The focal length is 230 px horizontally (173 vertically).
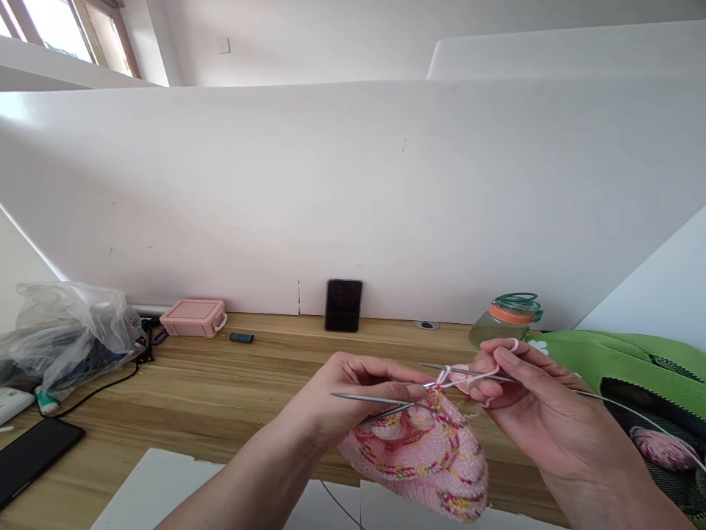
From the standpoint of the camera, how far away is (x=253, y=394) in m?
0.363

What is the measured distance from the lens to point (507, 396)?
0.767 feet

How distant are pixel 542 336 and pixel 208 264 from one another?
877 millimetres

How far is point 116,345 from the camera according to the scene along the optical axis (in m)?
0.332

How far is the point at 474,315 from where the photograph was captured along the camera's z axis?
650mm

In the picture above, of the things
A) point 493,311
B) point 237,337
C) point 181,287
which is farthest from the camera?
point 181,287

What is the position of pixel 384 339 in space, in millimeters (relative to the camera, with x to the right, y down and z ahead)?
(63, 221, 541)

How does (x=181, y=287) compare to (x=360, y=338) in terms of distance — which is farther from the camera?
(x=181, y=287)

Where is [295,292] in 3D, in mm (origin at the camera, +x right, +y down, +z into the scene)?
(-172, 109, 660)

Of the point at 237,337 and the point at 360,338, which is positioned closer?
the point at 237,337

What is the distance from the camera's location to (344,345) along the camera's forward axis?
50.8cm

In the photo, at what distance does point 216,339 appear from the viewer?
47.1cm

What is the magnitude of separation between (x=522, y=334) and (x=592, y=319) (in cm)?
20.5

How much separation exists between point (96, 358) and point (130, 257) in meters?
0.486

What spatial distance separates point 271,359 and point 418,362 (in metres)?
0.287

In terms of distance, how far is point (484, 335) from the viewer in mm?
550

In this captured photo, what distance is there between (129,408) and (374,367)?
433mm

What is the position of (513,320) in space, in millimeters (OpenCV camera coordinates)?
(294, 140, 515)

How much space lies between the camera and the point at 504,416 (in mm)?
225

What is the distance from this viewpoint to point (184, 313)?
452 mm

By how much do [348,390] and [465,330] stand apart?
50.5 cm

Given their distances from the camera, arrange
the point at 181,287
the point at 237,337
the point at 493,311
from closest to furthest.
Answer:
the point at 237,337 → the point at 493,311 → the point at 181,287

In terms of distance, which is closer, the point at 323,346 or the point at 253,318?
the point at 323,346
